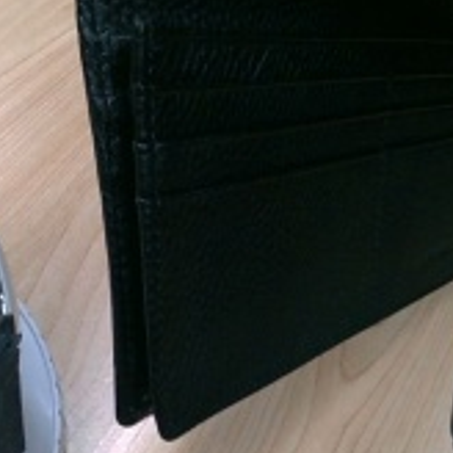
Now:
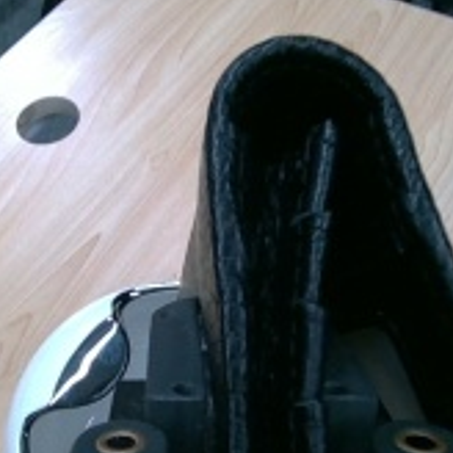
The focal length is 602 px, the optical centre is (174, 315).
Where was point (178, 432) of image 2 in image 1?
on the gripper
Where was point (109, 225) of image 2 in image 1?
out of view
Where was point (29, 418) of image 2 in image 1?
out of view
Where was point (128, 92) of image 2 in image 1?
out of view
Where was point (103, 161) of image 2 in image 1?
out of view
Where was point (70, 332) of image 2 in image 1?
out of view
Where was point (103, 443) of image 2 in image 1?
on the gripper
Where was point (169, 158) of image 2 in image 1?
out of view
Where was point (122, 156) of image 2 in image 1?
out of view
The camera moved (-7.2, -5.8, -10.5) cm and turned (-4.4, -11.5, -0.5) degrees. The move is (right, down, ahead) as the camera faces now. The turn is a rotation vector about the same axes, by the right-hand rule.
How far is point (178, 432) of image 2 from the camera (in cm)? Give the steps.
In image 1: it moves with the camera, so can't triangulate
Depth ≈ 8.1 cm
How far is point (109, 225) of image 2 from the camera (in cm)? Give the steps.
In image 1: out of view, so can't triangulate
Depth ≈ 40.6 cm
